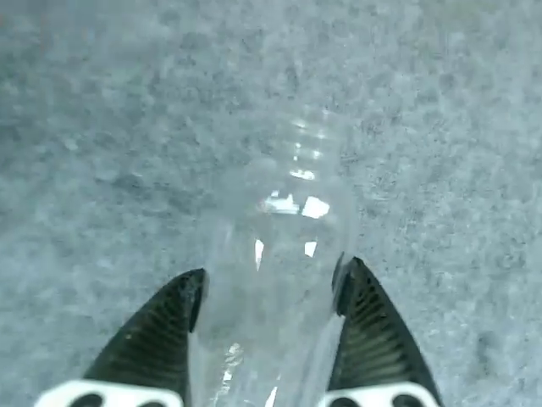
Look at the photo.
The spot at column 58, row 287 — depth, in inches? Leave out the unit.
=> 5.9
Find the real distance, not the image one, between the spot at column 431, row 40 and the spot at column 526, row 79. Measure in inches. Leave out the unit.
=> 2.0
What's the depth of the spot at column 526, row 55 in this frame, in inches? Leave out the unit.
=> 7.0
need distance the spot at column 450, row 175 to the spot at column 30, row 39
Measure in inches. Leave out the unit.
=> 7.1
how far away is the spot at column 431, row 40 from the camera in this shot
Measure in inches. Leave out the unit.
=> 6.6
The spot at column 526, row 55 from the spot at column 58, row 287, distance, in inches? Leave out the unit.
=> 8.9
